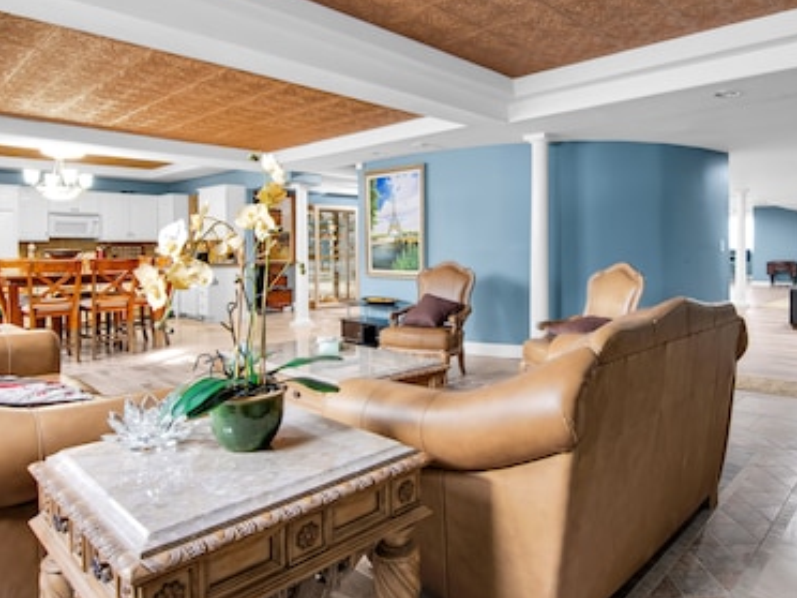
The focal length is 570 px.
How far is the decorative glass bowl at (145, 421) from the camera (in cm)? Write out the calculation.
Opposite edges: (108, 426), (192, 422)
Physical size ~ 20.4 cm
Size in pixels = sqrt((192 - 108)**2 + (426 - 422)**2) = 84 px
Depth = focal length * physical size / size in pixels = 570 * 20.4 / 84 = 138.4 cm
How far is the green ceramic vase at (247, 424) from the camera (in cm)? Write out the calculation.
Opposite edges: (209, 418), (283, 418)
Physical size ~ 17.1 cm
Size in pixels = 283 - 209 = 74 px
Depth = focal length * physical size / size in pixels = 570 * 17.1 / 74 = 131.7 cm
